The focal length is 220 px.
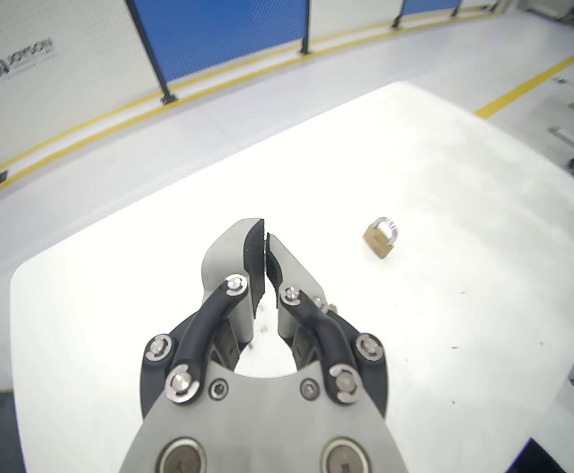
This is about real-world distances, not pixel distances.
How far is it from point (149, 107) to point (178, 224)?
6.121 feet

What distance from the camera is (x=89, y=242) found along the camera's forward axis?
35.7 cm

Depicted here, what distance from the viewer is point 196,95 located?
1732 mm

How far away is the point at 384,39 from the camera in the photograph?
2178mm

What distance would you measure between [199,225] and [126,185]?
1.254m

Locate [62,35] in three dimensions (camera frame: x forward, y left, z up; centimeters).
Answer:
(111.9, 129.2, 125.7)

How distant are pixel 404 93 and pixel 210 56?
72.48 inches

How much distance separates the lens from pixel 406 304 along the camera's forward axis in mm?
282

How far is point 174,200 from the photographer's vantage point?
15.35 inches

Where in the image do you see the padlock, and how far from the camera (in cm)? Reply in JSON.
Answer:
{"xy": [381, 238], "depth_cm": 29.5}

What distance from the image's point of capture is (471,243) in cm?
32.4

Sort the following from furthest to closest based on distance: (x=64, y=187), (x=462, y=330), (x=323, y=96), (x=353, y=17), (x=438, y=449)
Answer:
(x=353, y=17), (x=323, y=96), (x=64, y=187), (x=462, y=330), (x=438, y=449)

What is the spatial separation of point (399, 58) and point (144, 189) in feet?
8.496

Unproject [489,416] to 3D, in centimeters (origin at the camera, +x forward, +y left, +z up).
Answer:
(21.2, -24.7, -20.2)

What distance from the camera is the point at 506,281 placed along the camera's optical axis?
29.1cm

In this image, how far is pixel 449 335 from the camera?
0.261m

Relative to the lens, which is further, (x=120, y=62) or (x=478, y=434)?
(x=120, y=62)

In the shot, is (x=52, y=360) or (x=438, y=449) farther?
(x=52, y=360)
